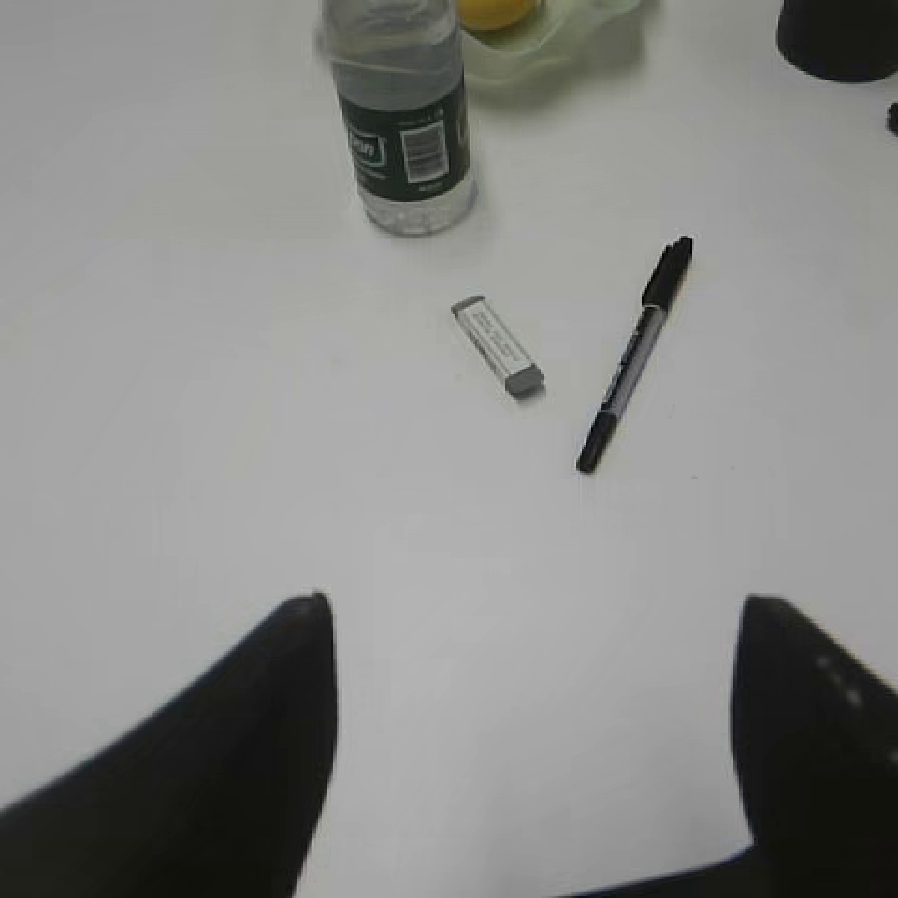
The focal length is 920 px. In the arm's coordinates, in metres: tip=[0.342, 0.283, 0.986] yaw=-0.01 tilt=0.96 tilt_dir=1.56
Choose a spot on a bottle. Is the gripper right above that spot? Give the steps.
Bottle: at (391, 47)
Spot straight below the gripper: (520, 888)
Error right in the image ≈ -0.054 m
Error up in the image ≈ 0.299 m
Image right, in the arm's axes = (cos(yaw), sin(yaw)) = (cos(-0.01), sin(-0.01)) = (1.000, -0.010)
Image up, in the arm's axes = (-sin(yaw), cos(yaw)) = (0.010, 1.000)
Move = error right × image right + error up × image up = -0.054 × (1.000, -0.010) + 0.299 × (0.010, 1.000) = (-0.051, 0.300) m
Goal = tip + move = (0.342, 0.283) + (-0.051, 0.300) = (0.291, 0.583) m
Distance to move = √((-0.051)² + 0.300²) = 0.304 m
Lined up (within 0.02 m)? 0.304 ≥ 0.02, so no
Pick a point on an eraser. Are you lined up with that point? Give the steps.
Eraser: at (507, 360)
Spot straight below the gripper: (520, 888)
Error right in the image ≈ -0.006 m
Error up in the image ≈ 0.208 m
Image right, in the arm's axes = (cos(yaw), sin(yaw)) = (cos(-0.01), sin(-0.01)) = (1.000, -0.010)
Image up, in the arm's axes = (-sin(yaw), cos(yaw)) = (0.010, 1.000)
Move = error right × image right + error up × image up = -0.006 × (1.000, -0.010) + 0.208 × (0.010, 1.000) = (-0.004, 0.208) m
Goal = tip + move = (0.342, 0.283) + (-0.004, 0.208) = (0.338, 0.491) m
Distance to move = √((-0.004)² + 0.208²) = 0.208 m
Lined up (within 0.02 m)? 0.208 ≥ 0.02, so no
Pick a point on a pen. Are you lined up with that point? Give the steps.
Pen: at (674, 260)
Spot straight below the gripper: (520, 888)
Error right in the image ≈ 0.073 m
Error up in the image ≈ 0.268 m
Image right, in the arm's axes = (cos(yaw), sin(yaw)) = (cos(-0.01), sin(-0.01)) = (1.000, -0.010)
Image up, in the arm's axes = (-sin(yaw), cos(yaw)) = (0.010, 1.000)
Move = error right × image right + error up × image up = 0.073 × (1.000, -0.010) + 0.268 × (0.010, 1.000) = (0.076, 0.267) m
Goal = tip + move = (0.342, 0.283) + (0.076, 0.267) = (0.418, 0.550) m
Distance to move = √(0.076² + 0.267²) = 0.278 m
Lined up (within 0.02 m)? 0.278 ≥ 0.02, so no
